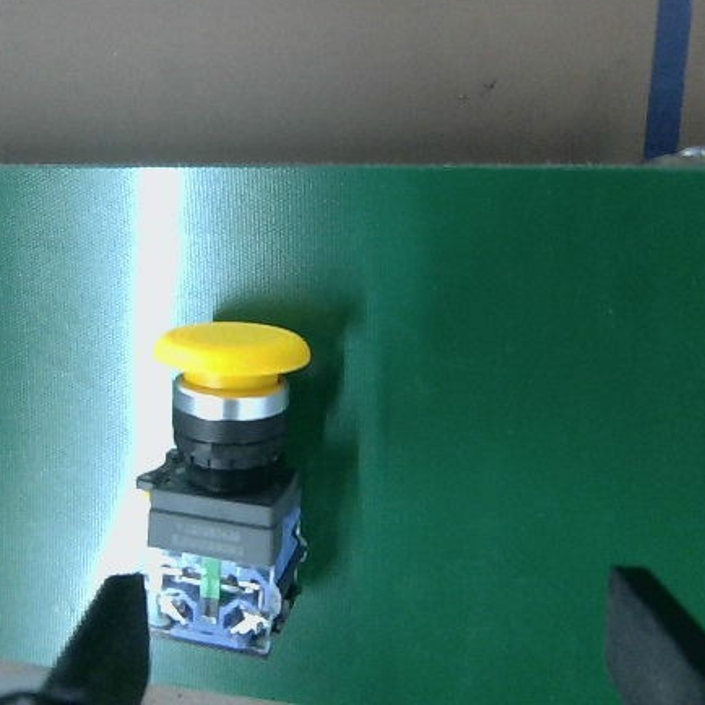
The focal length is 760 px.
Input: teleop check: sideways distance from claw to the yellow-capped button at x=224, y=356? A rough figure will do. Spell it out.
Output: three centimetres left
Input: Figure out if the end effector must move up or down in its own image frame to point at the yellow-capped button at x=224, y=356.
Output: up
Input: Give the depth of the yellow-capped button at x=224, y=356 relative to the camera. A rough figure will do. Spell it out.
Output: eighteen centimetres
